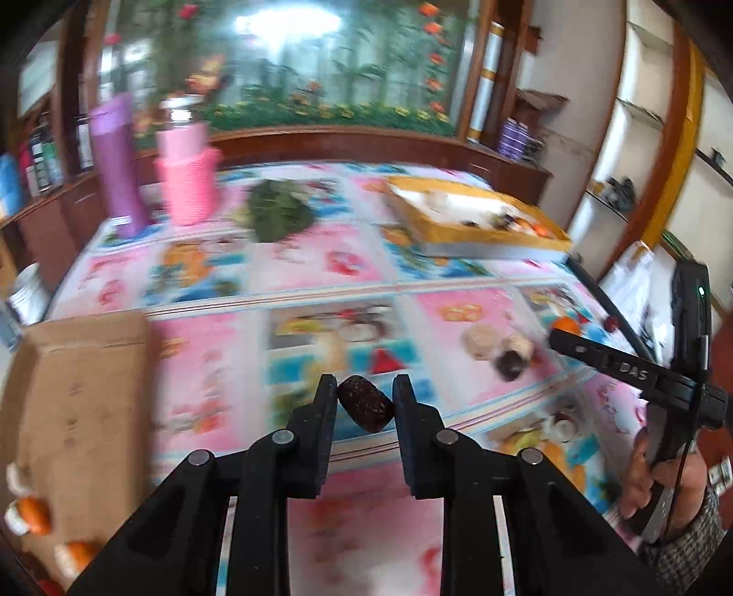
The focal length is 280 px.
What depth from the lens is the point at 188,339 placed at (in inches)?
8.25

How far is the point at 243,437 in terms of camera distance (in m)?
0.163

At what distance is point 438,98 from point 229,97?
3.252 ft

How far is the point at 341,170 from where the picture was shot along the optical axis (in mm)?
481

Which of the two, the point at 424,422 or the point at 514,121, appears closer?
the point at 424,422

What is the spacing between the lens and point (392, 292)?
0.926ft

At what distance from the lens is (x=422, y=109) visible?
111.6cm

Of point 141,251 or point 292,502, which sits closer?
point 292,502

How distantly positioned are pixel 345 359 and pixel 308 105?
1227 mm

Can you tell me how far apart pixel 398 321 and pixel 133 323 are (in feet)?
0.783

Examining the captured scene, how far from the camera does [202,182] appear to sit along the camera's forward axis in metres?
0.311

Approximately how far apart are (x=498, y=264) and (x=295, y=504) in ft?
1.182

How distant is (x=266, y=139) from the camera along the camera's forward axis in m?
0.967

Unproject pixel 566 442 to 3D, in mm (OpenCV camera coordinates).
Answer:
(174, 116, 178)

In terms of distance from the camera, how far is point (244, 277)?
10.79 inches

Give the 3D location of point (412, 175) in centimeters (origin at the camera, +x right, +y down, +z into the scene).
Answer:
(9.3, -26.1, 50.6)

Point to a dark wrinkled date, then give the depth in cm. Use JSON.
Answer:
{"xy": [365, 403], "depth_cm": 11.1}

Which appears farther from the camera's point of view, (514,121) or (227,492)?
(514,121)
